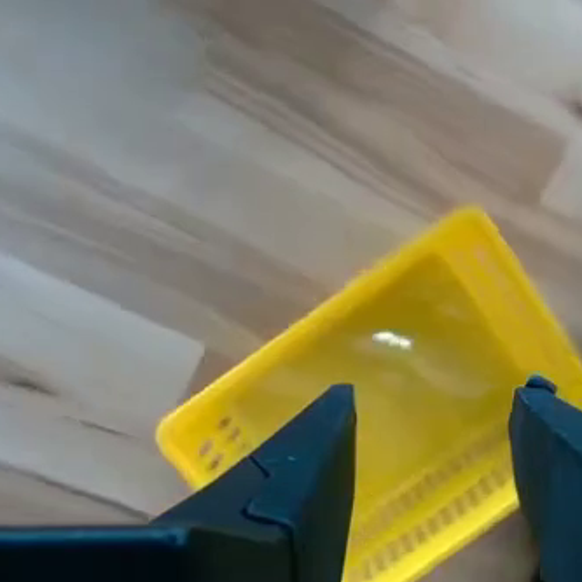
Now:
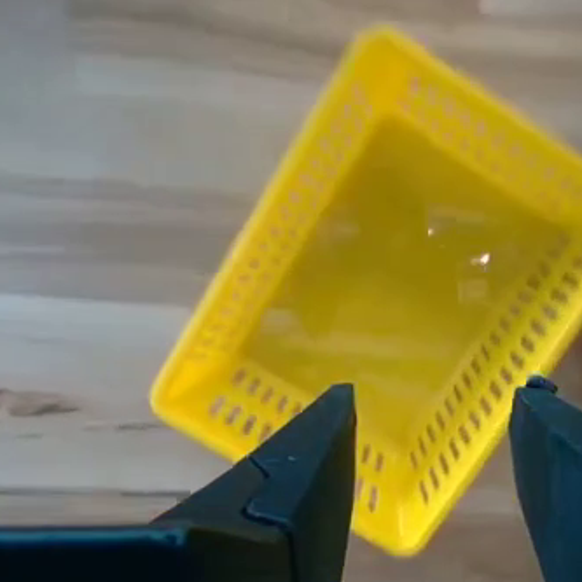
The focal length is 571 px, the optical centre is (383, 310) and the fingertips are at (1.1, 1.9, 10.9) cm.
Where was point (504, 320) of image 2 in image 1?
[468, 453]
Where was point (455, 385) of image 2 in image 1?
[407, 492]
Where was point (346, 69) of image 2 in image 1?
[441, 227]
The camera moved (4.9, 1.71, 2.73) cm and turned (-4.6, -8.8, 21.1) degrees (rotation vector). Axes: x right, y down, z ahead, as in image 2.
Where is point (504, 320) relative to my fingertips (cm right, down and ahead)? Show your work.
Same point in image 1: (468, 453)
Lens distortion: small
Corrected for the turn = (468, 453) rotated by (4.6, 8.8, -21.1) degrees = (596, 354)
Parallax in x = 596 - 504 = 92 px
Pixels from centre = 596 - 383 = 213 px
Depth = (focal length · move right - pixels from centre · move ahead) / parallax = (571 · 4.9 - 213 · 2.73) / 92 = (2797.9 - 581.49) / 92 = 2216.41 / 92 = 24.1 cm
Right of the camera = (x - centre x) · depth / focal length = (504 - 383) · 24.1 / 571 = 5.1 cm
Down from the camera = (y - centre y) · depth / focal length = (320 - 310) · 24.1 / 571 = 0.4 cm
From the fingertips = (right, down, depth) - fingertips = (5.1, 0.4, 24.1) - (1.1, 1.9, 10.9) = (4.0, -1.5, 13.2) cm
Between the fingers? no
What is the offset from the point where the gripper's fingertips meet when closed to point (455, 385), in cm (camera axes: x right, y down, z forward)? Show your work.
Same point in image 1: (407, 492)
Lens distortion: small
Corrected for the turn = (407, 492) rotated by (4.6, 8.8, -21.1) degrees = (549, 411)
Parallax in x = 549 - 455 = 94 px
Pixels from centre = 549 - 383 = 166 px
Depth = (focal length · move right - pixels from centre · move ahead) / parallax = (571 · 4.9 - 166 · 2.73) / 94 = (2797.9 - 453.18) / 94 = 2344.72 / 94 = 24.9 cm
Right of the camera = (x - centre x) · depth / focal length = (455 - 383) · 24.9 / 571 = 3.1 cm
Down from the camera = (y - centre y) · depth / focal length = (385 - 310) · 24.9 / 571 = 3.3 cm
From the fingertips = (right, down, depth) - fingertips = (3.1, 3.3, 24.9) - (1.1, 1.9, 10.9) = (2.0, 1.4, 14.0) cm
Between the fingers? no
